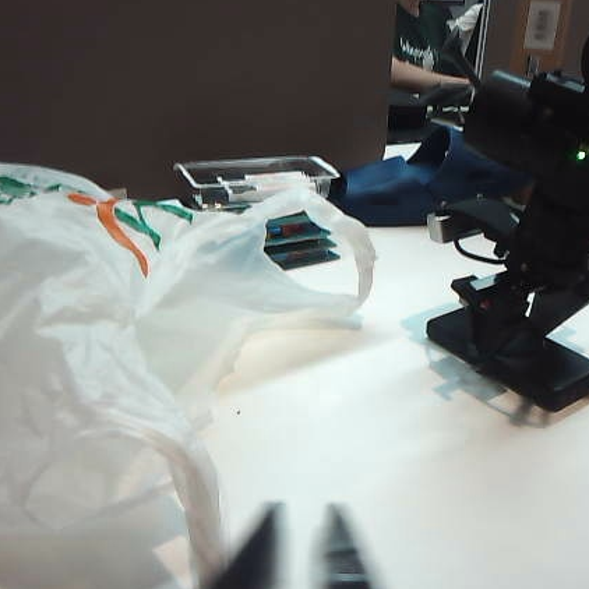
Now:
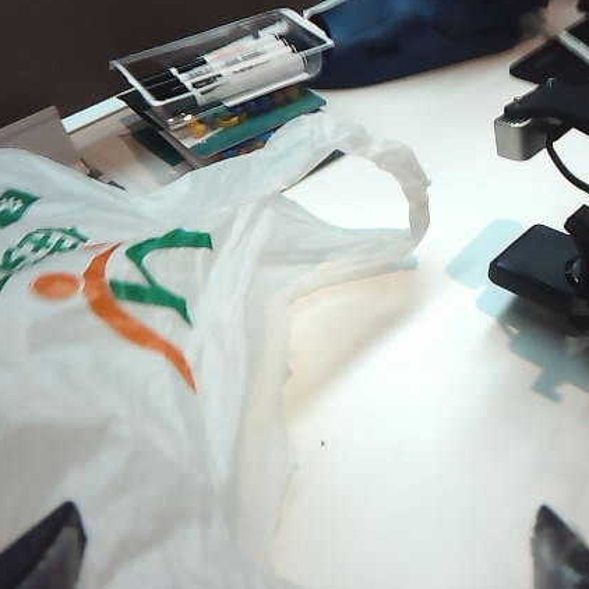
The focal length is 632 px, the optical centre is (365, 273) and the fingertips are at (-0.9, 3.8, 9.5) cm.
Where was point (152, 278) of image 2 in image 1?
[143, 218]
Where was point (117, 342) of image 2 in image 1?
[105, 236]
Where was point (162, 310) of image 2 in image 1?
[143, 235]
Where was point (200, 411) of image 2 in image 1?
[145, 287]
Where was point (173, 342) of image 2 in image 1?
[143, 252]
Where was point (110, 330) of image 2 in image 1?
[105, 230]
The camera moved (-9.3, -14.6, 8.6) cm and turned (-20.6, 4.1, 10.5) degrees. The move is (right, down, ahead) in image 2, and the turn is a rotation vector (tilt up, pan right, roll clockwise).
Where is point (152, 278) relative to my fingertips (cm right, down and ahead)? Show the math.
Match in image 1: (143, 218)
Lens distortion: small
With the camera's turn undone = (143, 218) rotated by (20.6, -4.1, -10.5) degrees = (38, 20)
Shift in y = 20 − 278 = -258 px
Pixels from centre = 20 − 273 = -253 px
Depth = (focal length × move down − pixels from centre × move ahead) / shift = (632 × (-14.6) − (-253) × 8.6) / (-258) = (-9227.2 − (-2175.8)) / (-258) = -7051.4 / (-258) = 27.3 cm
Right of the camera = (x − centre x) × depth / focal length = (152 − 365) × 27.3 / 632 = -9.2 cm
Down from the camera = (y − centre y) × depth / focal length = (278 − 273) × 27.3 / 632 = 0.2 cm
Offset = (right, down, depth) − fingertips = (-9.2, 0.2, 27.3) − (-0.9, 3.8, 9.5) = (-8.3, -3.6, 17.8) cm
Between the fingers? no
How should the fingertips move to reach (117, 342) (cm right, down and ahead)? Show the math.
Match in image 1: (105, 236)
Lens distortion: small
With the camera's turn undone = (105, 236) rotated by (20.6, -4.1, -10.5) degrees = (2, 49)
Shift in y = 49 − 342 = -293 px
Pixels from centre = 49 − 273 = -224 px
Depth = (focal length × move down − pixels from centre × move ahead) / shift = (632 × (-14.6) − (-224) × 8.6) / (-293) = (-9227.2 − (-1926.4)) / (-293) = -7300.8 / (-293) = 24.9 cm
Right of the camera = (x − centre x) × depth / focal length = (117 − 365) × 24.9 / 632 = -9.8 cm
Down from the camera = (y − centre y) × depth / focal length = (342 − 273) × 24.9 / 632 = 2.7 cm
Offset = (right, down, depth) − fingertips = (-9.8, 2.7, 24.9) − (-0.9, 3.8, 9.5) = (-8.9, -1.1, 15.4) cm
Between the fingers? no
